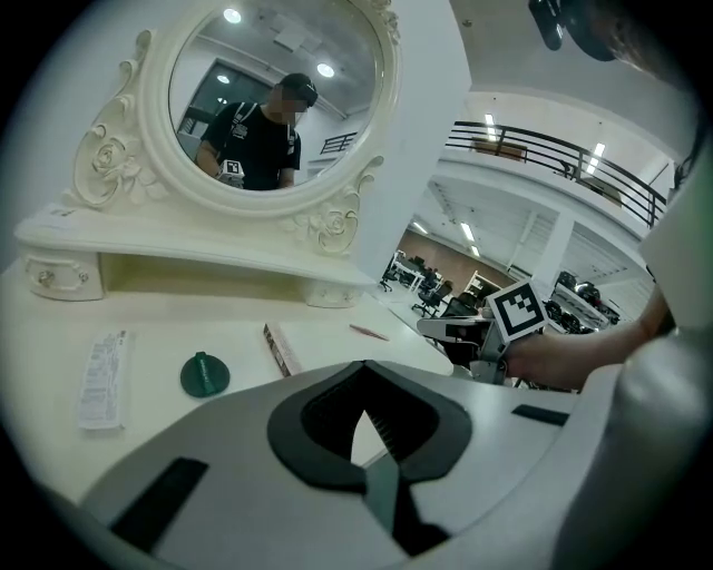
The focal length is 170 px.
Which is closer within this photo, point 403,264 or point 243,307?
point 243,307

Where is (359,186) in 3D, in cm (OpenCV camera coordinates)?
(0.4, -26.0, 42.0)

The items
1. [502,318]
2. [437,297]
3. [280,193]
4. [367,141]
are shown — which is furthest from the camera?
[437,297]

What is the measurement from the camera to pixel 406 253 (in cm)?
481.6

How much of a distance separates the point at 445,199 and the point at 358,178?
4006 mm

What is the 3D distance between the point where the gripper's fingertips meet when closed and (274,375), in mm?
155

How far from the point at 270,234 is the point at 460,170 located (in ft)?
9.90

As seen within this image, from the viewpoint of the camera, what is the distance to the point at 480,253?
13.234 ft

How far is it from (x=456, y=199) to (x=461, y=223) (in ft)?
2.49

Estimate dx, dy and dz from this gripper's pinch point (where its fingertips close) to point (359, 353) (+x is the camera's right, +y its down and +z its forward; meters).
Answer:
(-0.005, 0.083, 0.196)

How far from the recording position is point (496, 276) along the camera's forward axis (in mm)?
3914

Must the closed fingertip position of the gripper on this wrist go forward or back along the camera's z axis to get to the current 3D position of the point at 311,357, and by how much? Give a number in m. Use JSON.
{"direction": "forward", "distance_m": 0.136}

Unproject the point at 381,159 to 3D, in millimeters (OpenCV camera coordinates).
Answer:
(65, -338, 402)

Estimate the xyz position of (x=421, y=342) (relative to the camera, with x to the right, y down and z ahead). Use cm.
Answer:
(18.5, 17.5, 45.5)

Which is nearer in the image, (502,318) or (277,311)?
(502,318)

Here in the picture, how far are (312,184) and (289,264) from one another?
0.650ft

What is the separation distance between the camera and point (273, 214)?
321 millimetres

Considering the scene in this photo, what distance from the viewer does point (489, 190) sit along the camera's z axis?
195.4 centimetres

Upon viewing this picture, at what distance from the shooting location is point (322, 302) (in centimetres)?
39.2

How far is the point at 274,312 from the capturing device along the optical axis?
304mm

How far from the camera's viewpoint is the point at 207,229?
25.5 cm

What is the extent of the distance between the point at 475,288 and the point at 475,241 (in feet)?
4.38

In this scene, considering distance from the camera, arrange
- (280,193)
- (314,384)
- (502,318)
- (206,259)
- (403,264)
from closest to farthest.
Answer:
(314,384)
(502,318)
(206,259)
(280,193)
(403,264)

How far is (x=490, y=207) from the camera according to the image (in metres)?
2.50

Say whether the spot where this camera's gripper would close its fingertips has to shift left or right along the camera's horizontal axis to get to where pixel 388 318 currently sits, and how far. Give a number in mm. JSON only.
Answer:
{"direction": "right", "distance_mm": 86}

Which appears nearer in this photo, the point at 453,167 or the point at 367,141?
the point at 367,141

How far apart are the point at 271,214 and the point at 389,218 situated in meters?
0.42
